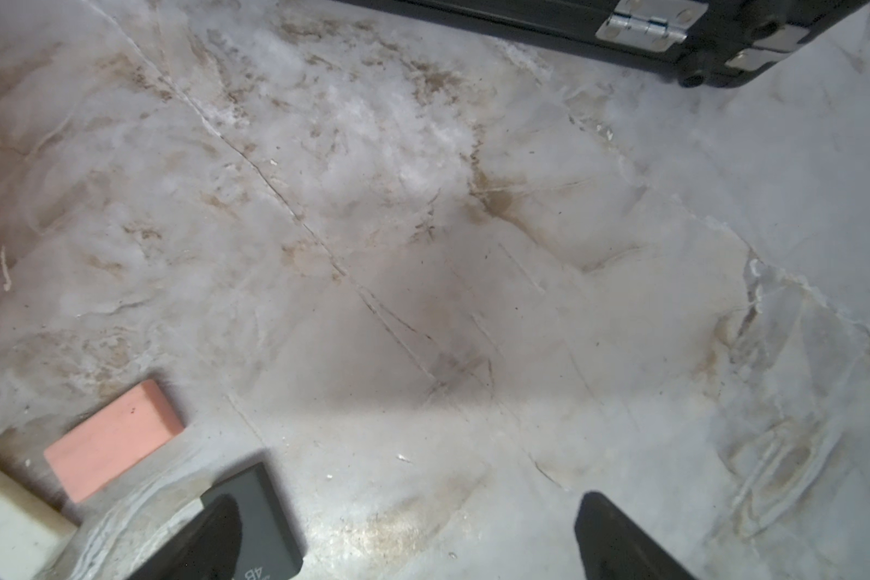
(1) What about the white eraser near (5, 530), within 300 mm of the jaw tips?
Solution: Yep.
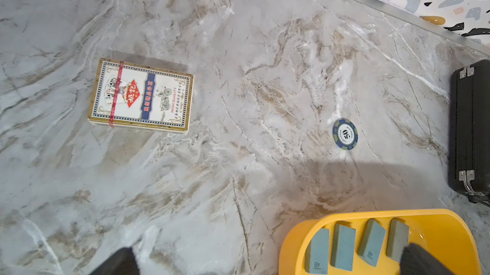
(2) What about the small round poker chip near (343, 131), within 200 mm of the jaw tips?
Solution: Nope.
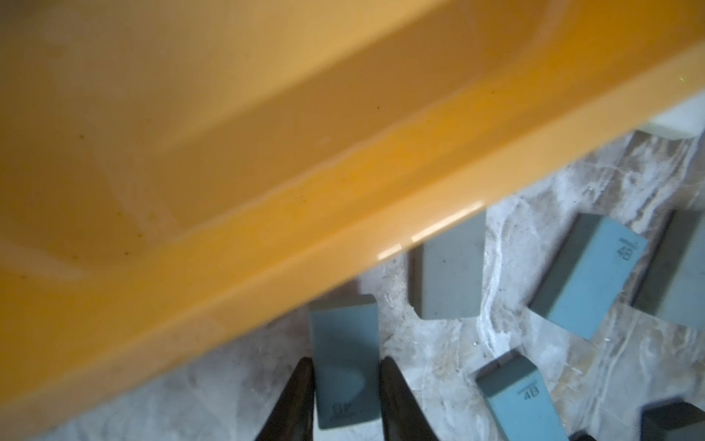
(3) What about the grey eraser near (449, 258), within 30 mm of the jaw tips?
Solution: Nope.
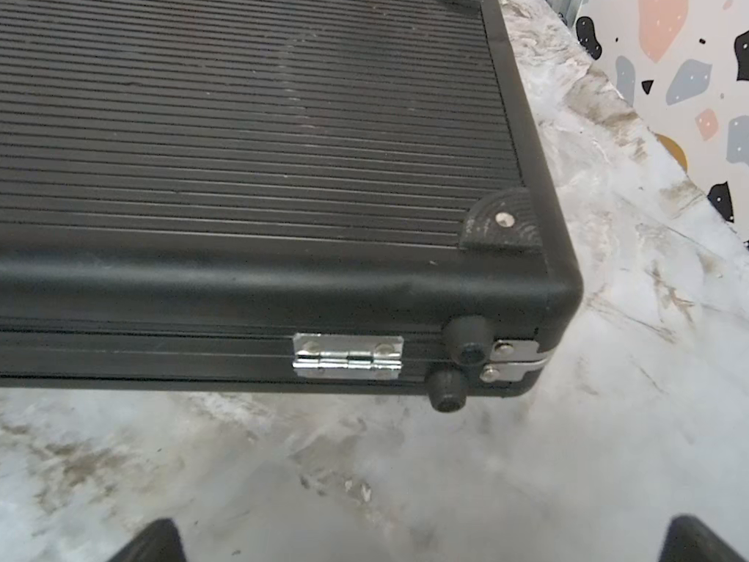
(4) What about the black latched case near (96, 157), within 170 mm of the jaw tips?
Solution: Yep.
